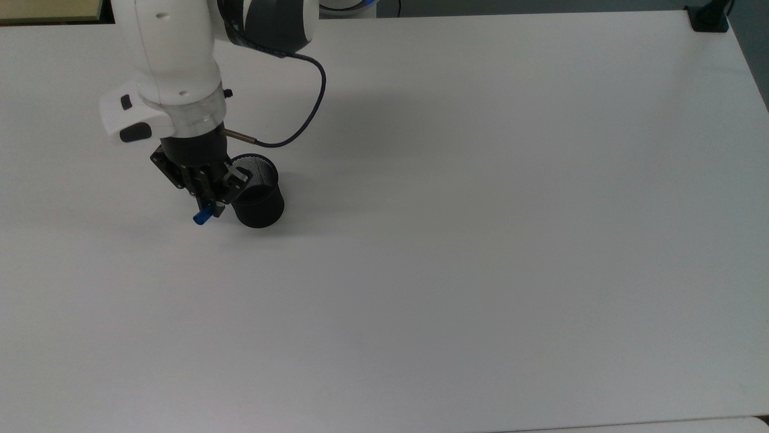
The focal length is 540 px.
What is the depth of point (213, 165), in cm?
66.0
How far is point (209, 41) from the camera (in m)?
0.530
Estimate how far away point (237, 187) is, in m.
0.676
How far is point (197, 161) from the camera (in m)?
0.630
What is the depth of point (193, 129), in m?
0.583
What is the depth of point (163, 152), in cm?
68.7
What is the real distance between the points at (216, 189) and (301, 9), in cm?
28.1
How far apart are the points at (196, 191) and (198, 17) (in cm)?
27.7
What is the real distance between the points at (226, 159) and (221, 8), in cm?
18.8
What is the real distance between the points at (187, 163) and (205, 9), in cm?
19.0
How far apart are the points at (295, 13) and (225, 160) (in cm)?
21.1
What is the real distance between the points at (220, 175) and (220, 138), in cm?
5.7
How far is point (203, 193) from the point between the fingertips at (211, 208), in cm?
3.1
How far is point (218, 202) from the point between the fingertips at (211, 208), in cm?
3.9
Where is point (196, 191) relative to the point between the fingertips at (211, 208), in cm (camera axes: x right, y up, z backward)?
-0.7, 2.3, 4.2
